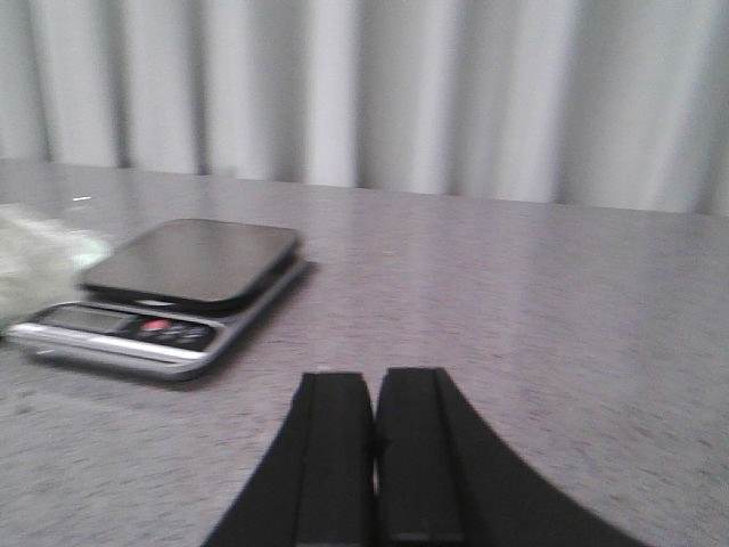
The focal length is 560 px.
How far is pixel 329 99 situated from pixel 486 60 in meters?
0.202

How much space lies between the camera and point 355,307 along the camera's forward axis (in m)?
0.449

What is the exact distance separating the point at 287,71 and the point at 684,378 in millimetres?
598

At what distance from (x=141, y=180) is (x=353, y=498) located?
0.787 m

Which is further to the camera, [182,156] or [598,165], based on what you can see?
[182,156]

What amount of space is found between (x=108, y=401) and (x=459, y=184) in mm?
521

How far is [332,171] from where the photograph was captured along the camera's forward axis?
0.767m

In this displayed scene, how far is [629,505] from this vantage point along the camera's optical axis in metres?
0.271

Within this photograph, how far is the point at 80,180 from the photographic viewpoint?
0.786 meters

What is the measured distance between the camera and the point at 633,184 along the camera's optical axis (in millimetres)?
683

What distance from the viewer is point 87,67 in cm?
80.6

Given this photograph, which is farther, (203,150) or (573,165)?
(203,150)

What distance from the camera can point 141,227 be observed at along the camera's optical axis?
0.619 meters

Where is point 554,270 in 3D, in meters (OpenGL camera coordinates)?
(0.177, -0.009, -0.517)

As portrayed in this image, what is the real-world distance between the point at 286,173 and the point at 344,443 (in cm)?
74.9

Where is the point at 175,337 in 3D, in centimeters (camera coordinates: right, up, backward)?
(-12.0, -5.0, -36.6)

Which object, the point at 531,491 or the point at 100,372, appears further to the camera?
the point at 100,372

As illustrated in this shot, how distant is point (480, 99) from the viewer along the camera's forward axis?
2.273 ft

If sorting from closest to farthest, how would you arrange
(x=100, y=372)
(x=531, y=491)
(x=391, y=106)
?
1. (x=531, y=491)
2. (x=100, y=372)
3. (x=391, y=106)

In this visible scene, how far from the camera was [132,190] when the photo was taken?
0.746 m

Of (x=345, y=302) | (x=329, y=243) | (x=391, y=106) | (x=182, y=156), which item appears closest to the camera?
(x=345, y=302)

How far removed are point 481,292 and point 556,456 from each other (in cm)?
19.1

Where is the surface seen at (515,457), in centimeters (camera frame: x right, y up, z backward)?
(2.2, -2.8, -8.0)
